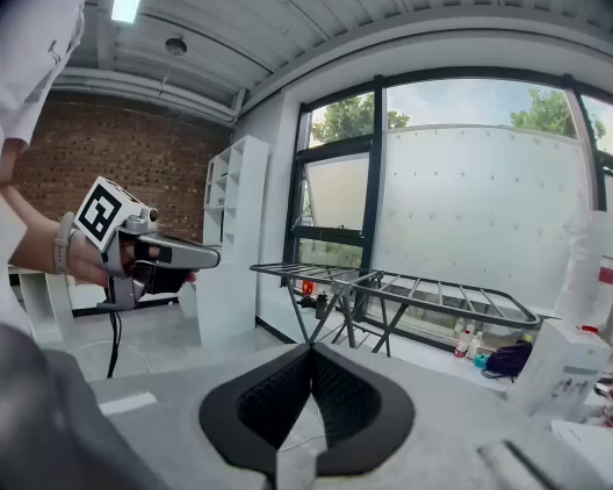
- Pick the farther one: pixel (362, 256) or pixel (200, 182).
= pixel (200, 182)
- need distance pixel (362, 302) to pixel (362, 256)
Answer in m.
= 0.4
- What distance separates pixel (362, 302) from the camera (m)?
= 1.3
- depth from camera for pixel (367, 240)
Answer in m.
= 1.3
